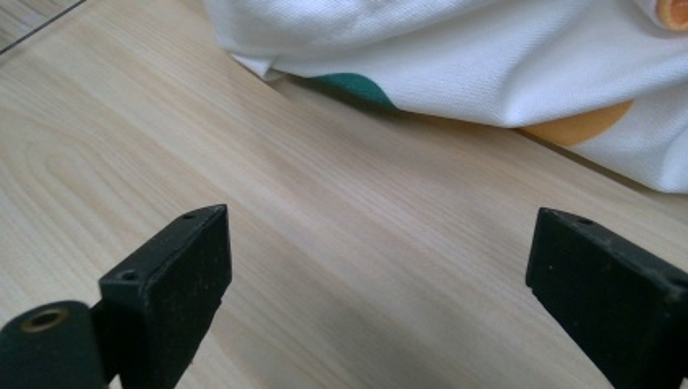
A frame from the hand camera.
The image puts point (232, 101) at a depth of 0.174 m.
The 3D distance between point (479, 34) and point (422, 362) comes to 0.114 m.
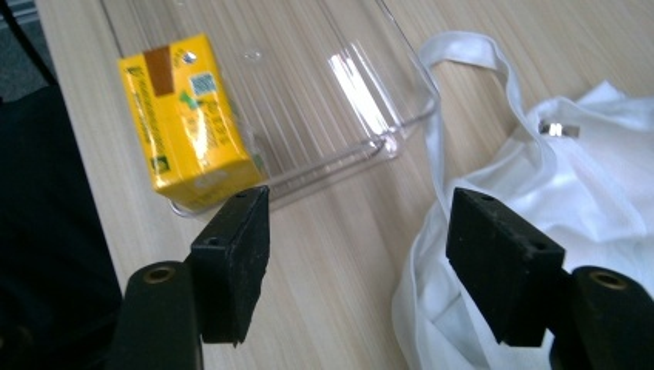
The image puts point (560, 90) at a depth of 0.283 m.
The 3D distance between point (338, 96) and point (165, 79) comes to 0.150 m.
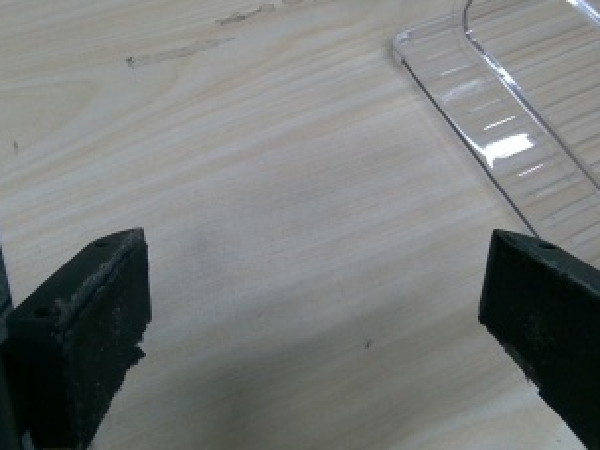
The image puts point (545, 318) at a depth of 0.085 m.
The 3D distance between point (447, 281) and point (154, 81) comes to 0.145 m.
